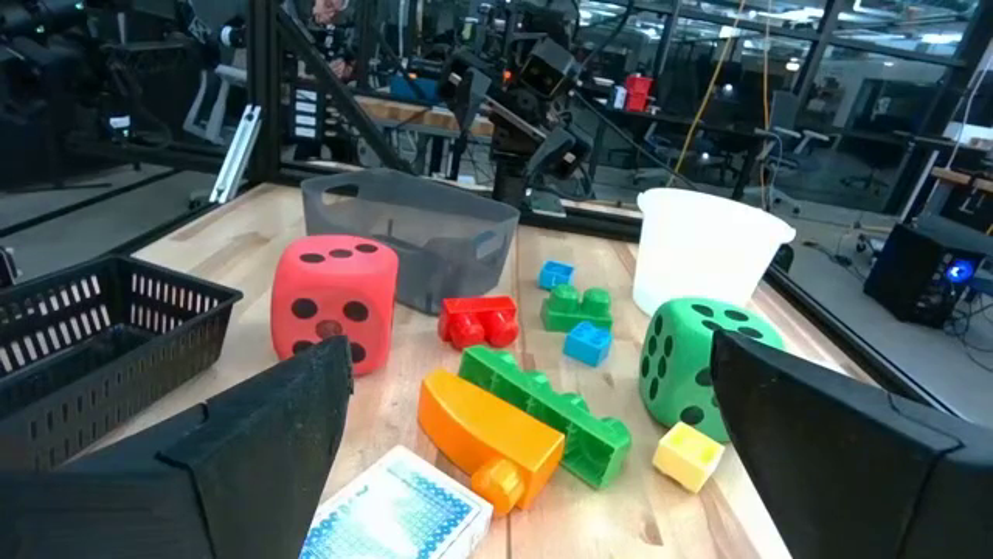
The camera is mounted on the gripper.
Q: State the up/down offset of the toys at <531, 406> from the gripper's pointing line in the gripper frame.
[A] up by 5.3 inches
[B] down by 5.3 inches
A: [B]
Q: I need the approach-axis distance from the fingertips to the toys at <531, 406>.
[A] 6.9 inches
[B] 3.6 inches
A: [A]
